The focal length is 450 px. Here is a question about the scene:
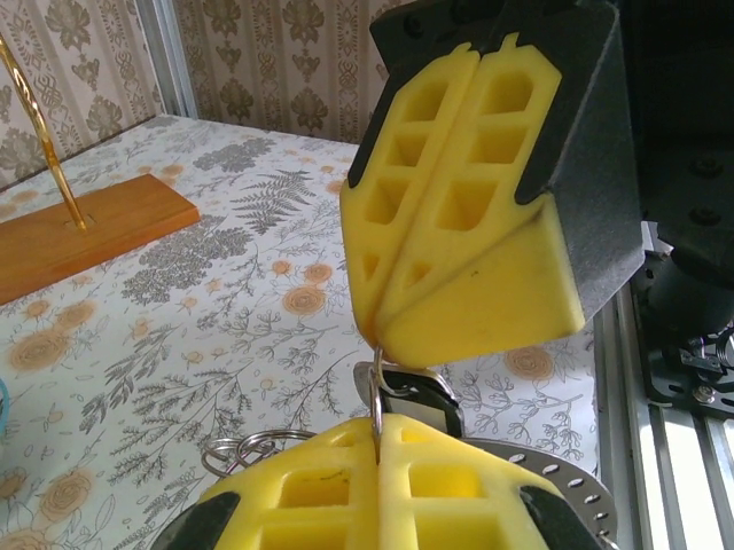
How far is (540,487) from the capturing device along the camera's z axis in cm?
6.3

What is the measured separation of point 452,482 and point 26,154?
738 millimetres

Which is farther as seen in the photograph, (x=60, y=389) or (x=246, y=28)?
(x=246, y=28)

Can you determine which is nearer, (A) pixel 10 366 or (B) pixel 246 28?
(A) pixel 10 366

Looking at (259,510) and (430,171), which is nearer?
(259,510)

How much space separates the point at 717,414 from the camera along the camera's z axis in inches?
12.67

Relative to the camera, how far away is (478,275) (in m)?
0.075

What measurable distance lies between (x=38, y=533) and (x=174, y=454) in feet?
0.260

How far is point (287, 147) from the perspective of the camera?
67.7 centimetres

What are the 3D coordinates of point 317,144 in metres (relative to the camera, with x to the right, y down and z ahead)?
(-0.082, -0.200, 0.682)

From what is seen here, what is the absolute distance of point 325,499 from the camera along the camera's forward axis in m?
0.072

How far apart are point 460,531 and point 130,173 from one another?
0.663 m

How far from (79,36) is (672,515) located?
0.847m

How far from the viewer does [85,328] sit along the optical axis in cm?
38.3

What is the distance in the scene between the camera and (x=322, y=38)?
0.663 metres

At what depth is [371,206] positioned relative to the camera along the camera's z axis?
0.315 feet

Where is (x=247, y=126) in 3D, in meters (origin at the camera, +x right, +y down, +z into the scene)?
(-0.204, -0.246, 0.734)

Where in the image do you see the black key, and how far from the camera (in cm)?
(420, 387), 10.0 cm
